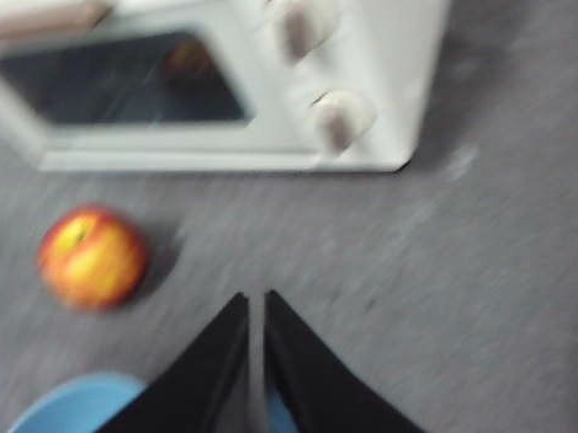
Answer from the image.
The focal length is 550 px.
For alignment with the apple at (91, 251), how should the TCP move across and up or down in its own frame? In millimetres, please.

Go 111 millimetres left and 114 millimetres down.

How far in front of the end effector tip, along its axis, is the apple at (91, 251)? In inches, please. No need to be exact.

The apple at (91, 251) is 9 inches ahead.

